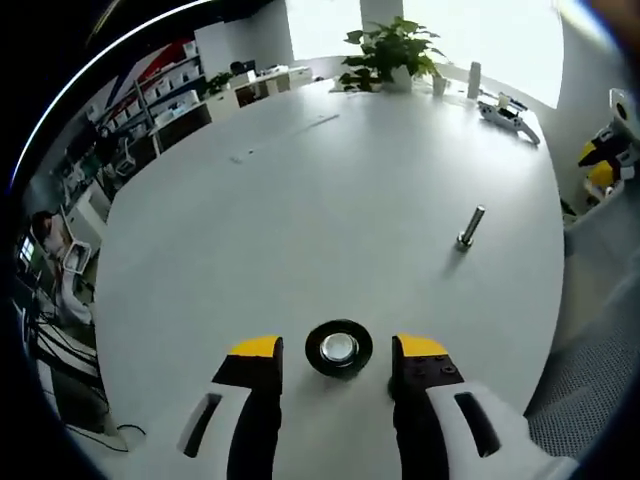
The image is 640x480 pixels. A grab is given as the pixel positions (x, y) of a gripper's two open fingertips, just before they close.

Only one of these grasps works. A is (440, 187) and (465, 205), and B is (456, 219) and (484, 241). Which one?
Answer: B

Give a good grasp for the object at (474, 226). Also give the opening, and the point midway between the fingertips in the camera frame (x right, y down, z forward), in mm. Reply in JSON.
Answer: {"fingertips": [[451, 217], [491, 239]], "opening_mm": 51, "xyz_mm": [143, -17, 187]}

